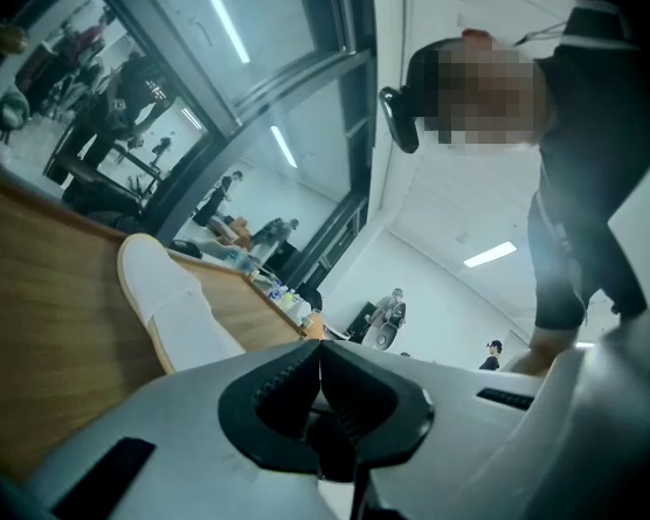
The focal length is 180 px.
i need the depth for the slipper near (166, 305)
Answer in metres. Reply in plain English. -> Somewhere near 0.16 meters.
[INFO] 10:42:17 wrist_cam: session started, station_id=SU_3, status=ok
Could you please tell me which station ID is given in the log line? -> The station ID in the log line is SU_3.
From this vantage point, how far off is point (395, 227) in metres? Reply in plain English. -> 3.86 meters from the camera.
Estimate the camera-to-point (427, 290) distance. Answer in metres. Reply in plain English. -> About 3.53 meters.
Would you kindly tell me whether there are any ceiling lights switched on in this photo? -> Yes, some are lit.
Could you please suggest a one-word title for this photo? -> Workspace
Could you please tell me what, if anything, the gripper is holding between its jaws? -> Nothing visible
